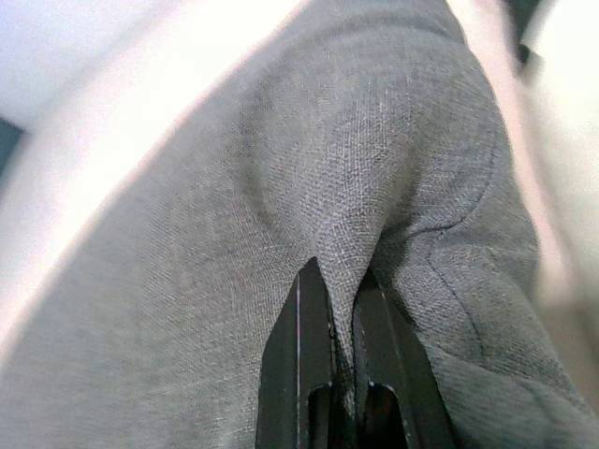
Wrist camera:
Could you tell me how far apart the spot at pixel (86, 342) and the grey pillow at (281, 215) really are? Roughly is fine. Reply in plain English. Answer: Straight-line distance, the spot at pixel (86, 342) to the grey pillow at (281, 215): 11 cm.
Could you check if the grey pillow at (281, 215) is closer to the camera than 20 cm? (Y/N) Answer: Y.
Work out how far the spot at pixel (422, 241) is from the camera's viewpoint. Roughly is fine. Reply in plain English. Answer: The depth of the spot at pixel (422, 241) is 10 cm.
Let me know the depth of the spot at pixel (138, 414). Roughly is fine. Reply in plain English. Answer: The spot at pixel (138, 414) sits 13 cm from the camera.
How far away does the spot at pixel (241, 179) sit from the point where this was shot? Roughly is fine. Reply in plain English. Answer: The range from the camera to the spot at pixel (241, 179) is 14 cm.
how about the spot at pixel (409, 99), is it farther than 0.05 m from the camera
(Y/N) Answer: Y.
